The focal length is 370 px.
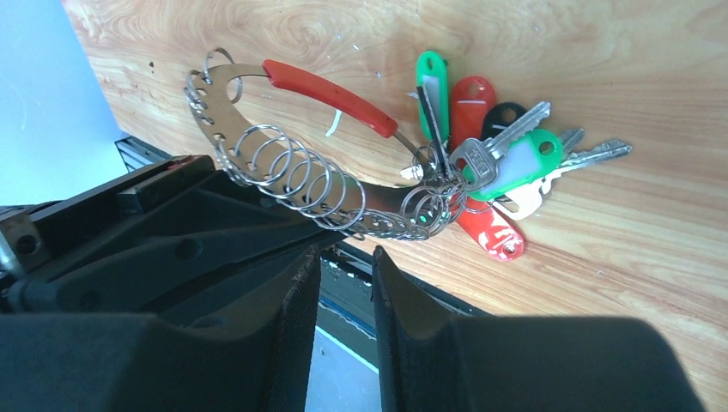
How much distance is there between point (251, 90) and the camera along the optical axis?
12.26 inches

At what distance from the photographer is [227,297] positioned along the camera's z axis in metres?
0.149

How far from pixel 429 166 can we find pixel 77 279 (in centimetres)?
14.7

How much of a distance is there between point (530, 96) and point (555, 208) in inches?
2.21

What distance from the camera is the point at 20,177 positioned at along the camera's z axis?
613 millimetres

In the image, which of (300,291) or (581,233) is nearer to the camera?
(300,291)

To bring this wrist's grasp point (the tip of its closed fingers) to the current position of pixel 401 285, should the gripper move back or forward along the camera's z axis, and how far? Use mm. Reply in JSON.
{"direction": "back", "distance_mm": 50}

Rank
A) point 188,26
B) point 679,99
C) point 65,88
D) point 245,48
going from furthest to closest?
point 65,88 → point 188,26 → point 245,48 → point 679,99

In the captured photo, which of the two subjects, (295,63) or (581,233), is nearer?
(581,233)

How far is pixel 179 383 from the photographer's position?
41 mm

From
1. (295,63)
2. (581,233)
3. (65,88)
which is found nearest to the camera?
(581,233)

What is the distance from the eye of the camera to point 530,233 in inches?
7.70

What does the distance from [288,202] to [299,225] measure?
0.035ft

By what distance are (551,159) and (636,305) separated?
86 mm

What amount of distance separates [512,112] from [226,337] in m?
0.162

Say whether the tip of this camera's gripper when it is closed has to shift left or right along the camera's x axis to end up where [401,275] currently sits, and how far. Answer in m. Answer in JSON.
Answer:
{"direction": "right", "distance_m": 0.018}

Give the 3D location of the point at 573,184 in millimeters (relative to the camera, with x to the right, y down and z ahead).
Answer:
(98, -9, 169)

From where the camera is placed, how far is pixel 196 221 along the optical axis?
0.165 m

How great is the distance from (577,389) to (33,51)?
803mm

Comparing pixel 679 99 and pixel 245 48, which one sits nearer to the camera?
pixel 679 99

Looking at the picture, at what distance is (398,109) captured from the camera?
217 mm

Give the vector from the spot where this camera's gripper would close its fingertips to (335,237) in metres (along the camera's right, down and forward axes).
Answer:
(-0.006, -0.004, 0.019)

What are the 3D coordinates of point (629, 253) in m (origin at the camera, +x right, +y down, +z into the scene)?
(0.122, 0.023, 0.166)

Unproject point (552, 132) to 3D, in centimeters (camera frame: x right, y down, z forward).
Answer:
(8.6, -3.2, 16.5)

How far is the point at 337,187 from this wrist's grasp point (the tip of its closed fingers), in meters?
0.029

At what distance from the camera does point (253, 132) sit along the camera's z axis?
153 millimetres

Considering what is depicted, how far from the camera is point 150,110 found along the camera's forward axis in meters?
0.496
